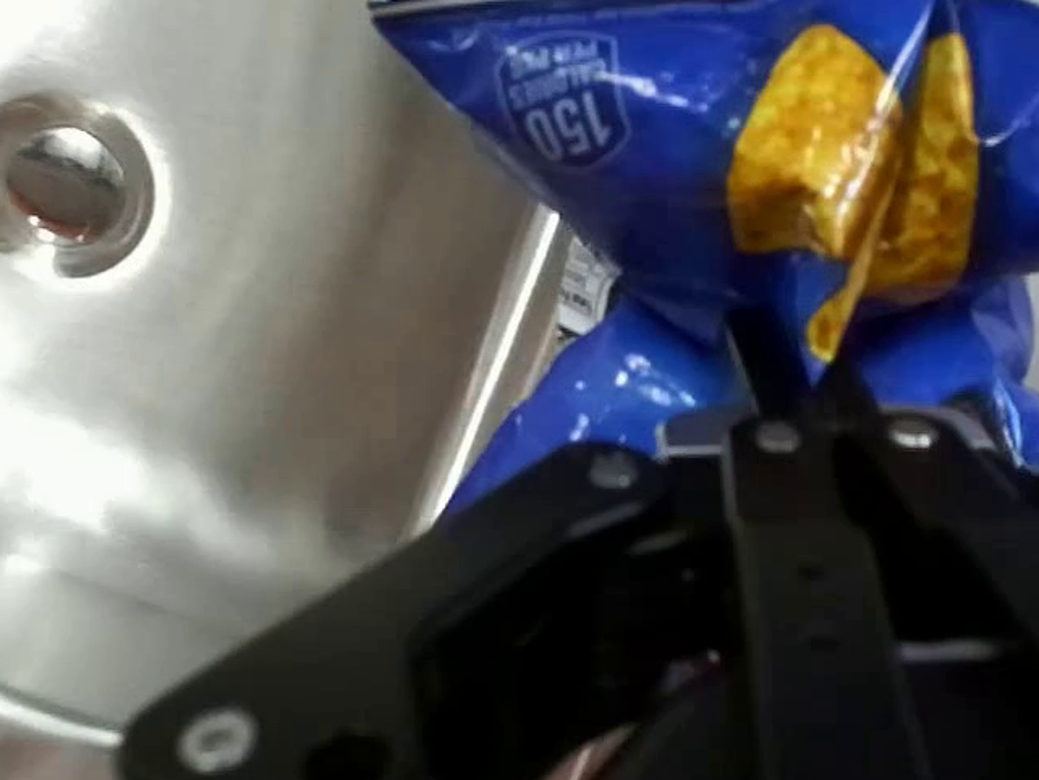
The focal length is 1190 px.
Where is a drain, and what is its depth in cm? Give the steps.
Position in the image: (59, 191)
Edges: (34, 267), (82, 101)
Apparent span = √((82 - 34)² + (267 - 101)²) = 173 px
Real span ≈ 6.1 cm
Depth = focal length × real span / apparent span = 1190 × 6.1 / 173 = 42.0 cm
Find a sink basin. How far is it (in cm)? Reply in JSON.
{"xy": [38, 272], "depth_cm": 41.5}
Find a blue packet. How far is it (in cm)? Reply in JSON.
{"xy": [835, 135], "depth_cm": 13.9}
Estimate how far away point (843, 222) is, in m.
0.138
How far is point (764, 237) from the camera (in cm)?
14.4
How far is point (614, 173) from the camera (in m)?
0.147
